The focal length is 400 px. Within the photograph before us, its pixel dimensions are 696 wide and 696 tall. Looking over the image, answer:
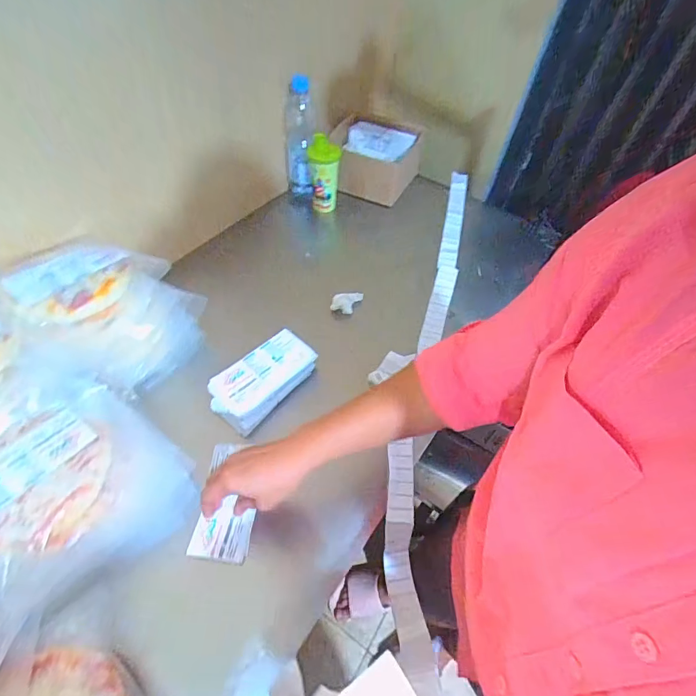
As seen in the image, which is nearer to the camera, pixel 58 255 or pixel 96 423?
pixel 96 423

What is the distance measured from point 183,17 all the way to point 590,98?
107.1 cm

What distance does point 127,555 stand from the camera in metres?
0.460

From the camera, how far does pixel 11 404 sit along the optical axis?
18.48 inches

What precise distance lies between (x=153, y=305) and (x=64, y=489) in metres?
0.269

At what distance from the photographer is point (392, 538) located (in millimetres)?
534

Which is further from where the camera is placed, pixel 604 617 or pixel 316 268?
pixel 316 268

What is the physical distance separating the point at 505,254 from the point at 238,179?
2.052ft

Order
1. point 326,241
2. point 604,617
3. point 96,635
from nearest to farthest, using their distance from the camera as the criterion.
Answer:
point 604,617
point 96,635
point 326,241

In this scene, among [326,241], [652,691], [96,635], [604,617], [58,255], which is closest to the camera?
[652,691]

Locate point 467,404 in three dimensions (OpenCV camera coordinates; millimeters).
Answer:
(115, 54, 380)

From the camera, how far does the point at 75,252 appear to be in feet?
1.763

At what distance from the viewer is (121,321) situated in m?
0.545

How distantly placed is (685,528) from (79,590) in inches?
21.32

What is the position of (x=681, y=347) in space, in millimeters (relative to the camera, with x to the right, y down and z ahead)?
(151, 0, 179)

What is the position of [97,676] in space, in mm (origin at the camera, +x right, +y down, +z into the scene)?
(-241, 316, 381)

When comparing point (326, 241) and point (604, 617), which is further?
point (326, 241)

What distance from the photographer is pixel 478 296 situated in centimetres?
82.8

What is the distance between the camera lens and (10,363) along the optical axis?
1.528 feet

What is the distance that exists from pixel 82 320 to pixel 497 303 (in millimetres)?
729

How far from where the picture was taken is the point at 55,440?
0.451m

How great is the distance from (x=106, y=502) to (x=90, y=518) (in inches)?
0.83

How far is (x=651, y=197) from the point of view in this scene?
0.661 feet
